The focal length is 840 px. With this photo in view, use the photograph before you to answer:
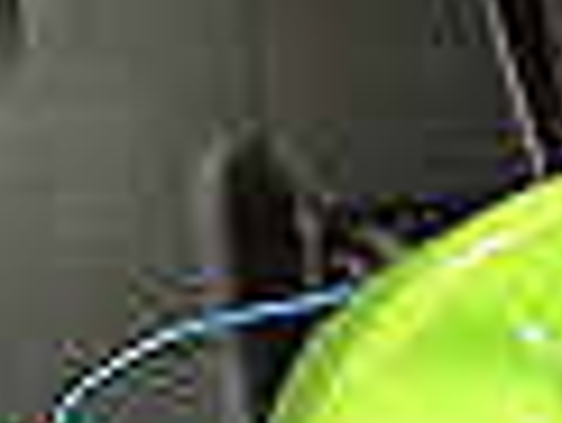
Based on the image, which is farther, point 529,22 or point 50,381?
point 529,22

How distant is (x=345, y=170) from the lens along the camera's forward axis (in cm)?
51.2

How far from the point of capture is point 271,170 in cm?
45.5

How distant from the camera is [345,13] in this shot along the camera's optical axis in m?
0.535

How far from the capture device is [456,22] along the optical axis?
565 millimetres

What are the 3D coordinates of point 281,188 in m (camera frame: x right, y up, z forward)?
(-0.001, 0.012, 0.455)

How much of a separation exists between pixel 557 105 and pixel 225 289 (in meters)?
0.244

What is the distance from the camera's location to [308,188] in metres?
0.499

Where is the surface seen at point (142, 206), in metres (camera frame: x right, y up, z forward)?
(-0.071, 0.002, 0.427)

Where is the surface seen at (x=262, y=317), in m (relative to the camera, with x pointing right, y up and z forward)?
(-0.011, -0.054, 0.438)

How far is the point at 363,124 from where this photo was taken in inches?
20.57

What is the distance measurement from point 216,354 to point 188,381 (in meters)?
0.020

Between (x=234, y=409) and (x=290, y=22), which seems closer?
(x=234, y=409)

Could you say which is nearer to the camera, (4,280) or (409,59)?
(4,280)

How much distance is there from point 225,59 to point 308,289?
131mm

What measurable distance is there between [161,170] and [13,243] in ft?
0.282

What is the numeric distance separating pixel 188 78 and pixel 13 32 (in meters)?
0.097

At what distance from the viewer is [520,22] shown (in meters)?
0.564

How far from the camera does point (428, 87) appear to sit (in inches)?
21.52

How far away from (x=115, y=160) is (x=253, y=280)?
9.4 cm

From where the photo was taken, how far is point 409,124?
535mm
